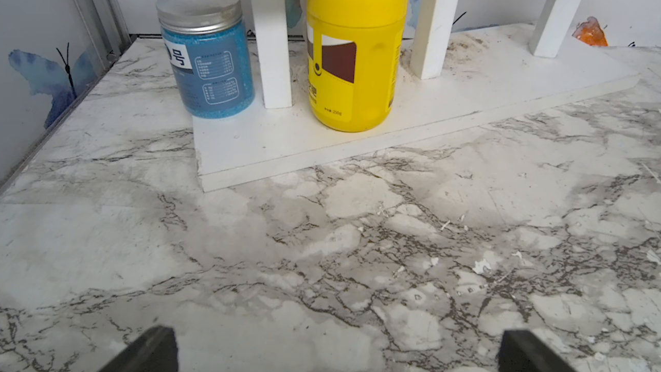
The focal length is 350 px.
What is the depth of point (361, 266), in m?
0.218
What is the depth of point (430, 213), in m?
0.249
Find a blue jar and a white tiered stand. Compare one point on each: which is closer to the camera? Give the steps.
Blue jar: pixel (200, 12), depth ≈ 24.7 cm
White tiered stand: pixel (492, 81), depth ≈ 35.0 cm
Depths: 24.7 < 35.0
Answer: blue jar
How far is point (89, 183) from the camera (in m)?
0.259
